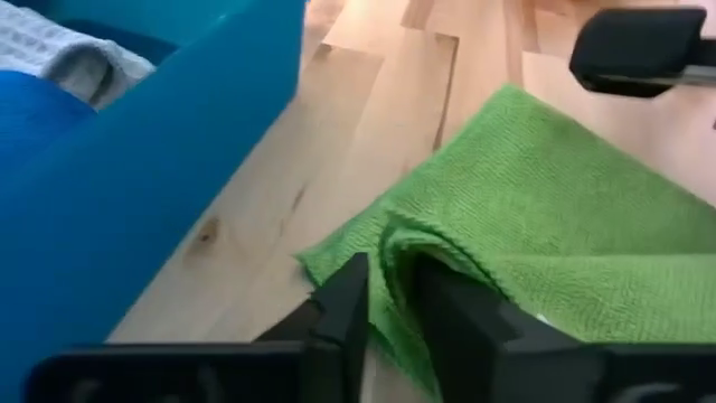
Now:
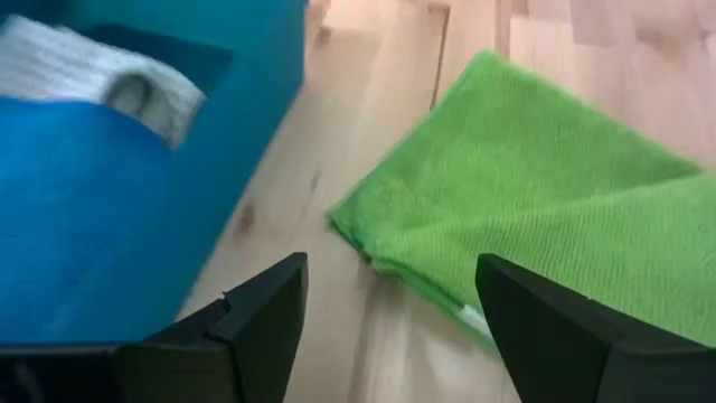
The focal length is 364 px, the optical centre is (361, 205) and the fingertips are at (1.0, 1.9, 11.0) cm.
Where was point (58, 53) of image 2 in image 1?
[15, 30]
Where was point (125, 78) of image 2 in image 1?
[78, 52]
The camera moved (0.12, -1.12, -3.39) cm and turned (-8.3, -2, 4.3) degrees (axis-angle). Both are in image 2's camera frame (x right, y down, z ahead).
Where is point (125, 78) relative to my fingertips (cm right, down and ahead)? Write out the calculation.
In image 1: (78, 52)
Lens distortion: small
Corrected for the turn = (78, 52) rotated by (8.3, 2, -4.3) degrees = (66, 14)
Disparity in y = 14 - 78 = -64 px
Pixels from centre = 14 - 205 = -191 px
Depth = (focal length · move down - pixels from centre · move ahead) / disparity = (364 · (-1.12) - (-191) · (-3.39)) / (-64) = (-407.68 - 647.49) / (-64) = -1055.17 / (-64) = 16.5 cm
Right of the camera ≈ -10.8 cm
Down from the camera ≈ -5.9 cm
From the fingertips = (right, down, depth) - fingertips = (-10.8, -5.9, 16.5) - (1.0, 1.9, 11.0) = (-11.8, -7.8, 5.5) cm
Is that point where the fingertips would close? no
